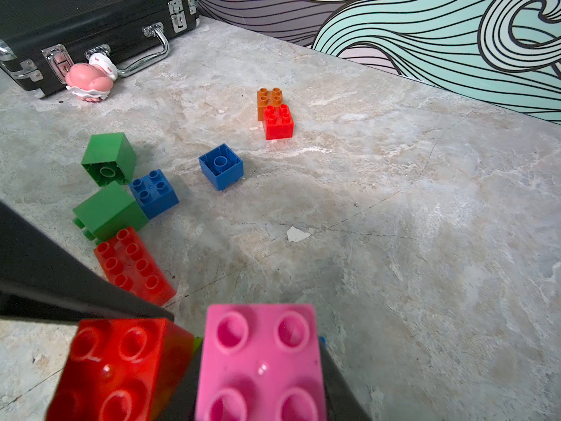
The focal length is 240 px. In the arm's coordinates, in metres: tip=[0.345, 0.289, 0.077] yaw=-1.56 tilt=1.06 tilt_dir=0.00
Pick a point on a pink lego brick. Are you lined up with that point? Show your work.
Pink lego brick: pixel (261, 365)
Where the gripper would land if it went straight down: (257, 343)
Offset right in the image ≈ 0.000 m
Offset up in the image ≈ -0.009 m
Image right, in the arm's axes = (cos(yaw), sin(yaw)) = (cos(-1.56), sin(-1.56)) = (0.011, -1.000)
Image up, in the arm's axes = (-sin(yaw), cos(yaw)) = (1.000, 0.011)
Move = offset right × image right + offset up × image up = 0.000 × (0.011, -1.000) + (-0.009) × (1.000, 0.011) = (-0.009, 0.000) m
New position = tip + move = (0.345, 0.289) + (-0.009, 0.000) = (0.336, 0.289) m
Length of the move = √((-0.009)² + 0.000²) = 0.009 m
Lined up (within 0.02 m)? 0.009 < 0.02, so yes
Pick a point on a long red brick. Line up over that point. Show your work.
Long red brick: pixel (132, 269)
Where the gripper would land if it went straight down: (257, 343)
Offset right in the image ≈ -0.094 m
Offset up in the image ≈ 0.052 m
Image right, in the arm's axes = (cos(yaw), sin(yaw)) = (cos(-1.56), sin(-1.56)) = (0.011, -1.000)
Image up, in the arm's axes = (-sin(yaw), cos(yaw)) = (1.000, 0.011)
Move = offset right × image right + offset up × image up = -0.094 × (0.011, -1.000) + 0.052 × (1.000, 0.011) = (0.051, 0.095) m
New position = tip + move = (0.345, 0.289) + (0.051, 0.095) = (0.396, 0.384) m
Length of the move = √(0.051² + 0.095²) = 0.108 m
Already lined up (within 0.02 m)? 0.108 ≥ 0.02, so no
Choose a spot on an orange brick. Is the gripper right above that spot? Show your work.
Orange brick: pixel (269, 98)
Where the gripper would land if it went straight down: (257, 343)
Offset right in the image ≈ 0.015 m
Offset up in the image ≈ 0.265 m
Image right, in the arm's axes = (cos(yaw), sin(yaw)) = (cos(-1.56), sin(-1.56)) = (0.011, -1.000)
Image up, in the arm's axes = (-sin(yaw), cos(yaw)) = (1.000, 0.011)
Move = offset right × image right + offset up × image up = 0.015 × (0.011, -1.000) + 0.265 × (1.000, 0.011) = (0.265, -0.012) m
New position = tip + move = (0.345, 0.289) + (0.265, -0.012) = (0.610, 0.277) m
Length of the move = √(0.265² + (-0.012)²) = 0.265 m
Lined up (within 0.02 m)? 0.265 ≥ 0.02, so no
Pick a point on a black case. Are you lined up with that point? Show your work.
Black case: pixel (76, 29)
Where the gripper would land if it went straight down: (257, 343)
Offset right in the image ≈ -0.245 m
Offset up in the image ≈ 0.349 m
Image right, in the arm's axes = (cos(yaw), sin(yaw)) = (cos(-1.56), sin(-1.56)) = (0.011, -1.000)
Image up, in the arm's axes = (-sin(yaw), cos(yaw)) = (1.000, 0.011)
Move = offset right × image right + offset up × image up = -0.245 × (0.011, -1.000) + 0.349 × (1.000, 0.011) = (0.346, 0.249) m
New position = tip + move = (0.345, 0.289) + (0.346, 0.249) = (0.691, 0.538) m
Length of the move = √(0.346² + 0.249²) = 0.426 m
Lined up (within 0.02 m)? 0.426 ≥ 0.02, so no
